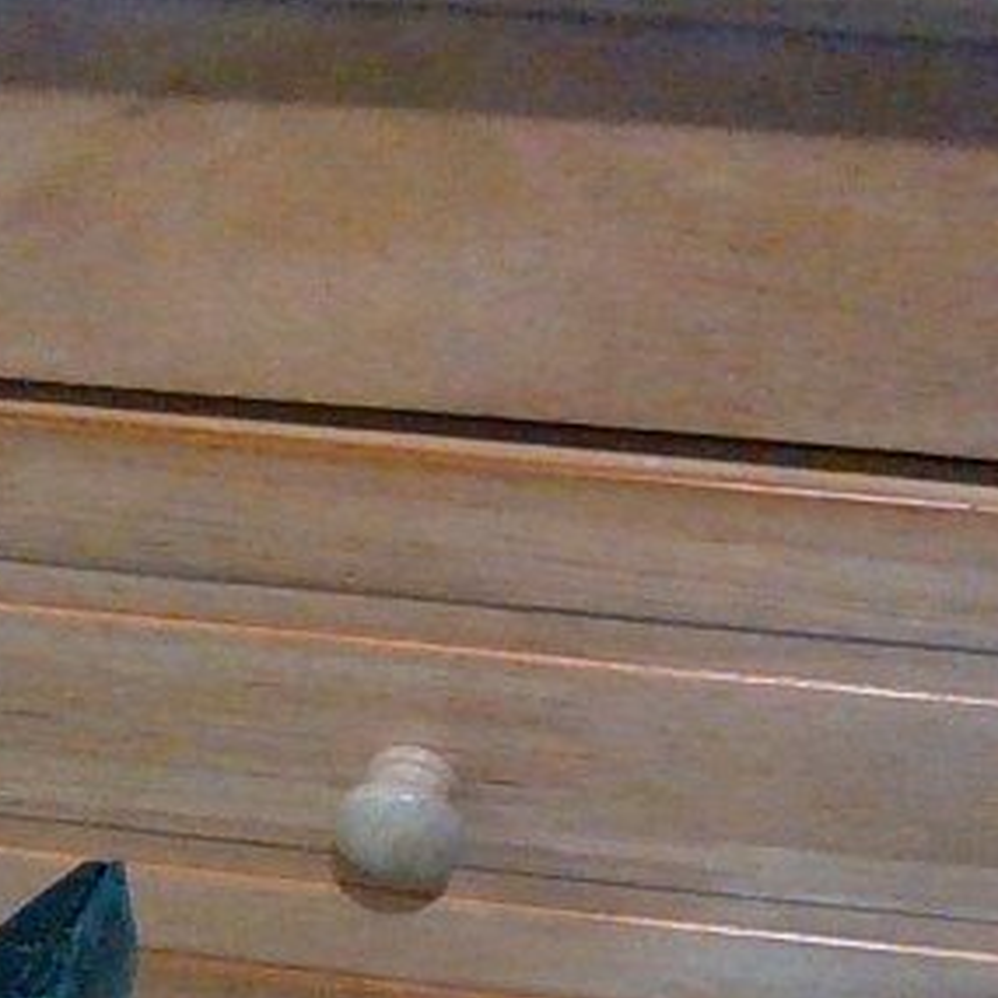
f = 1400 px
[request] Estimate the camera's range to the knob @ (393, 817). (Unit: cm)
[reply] 27.5
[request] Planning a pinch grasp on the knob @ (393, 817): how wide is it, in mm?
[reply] 27
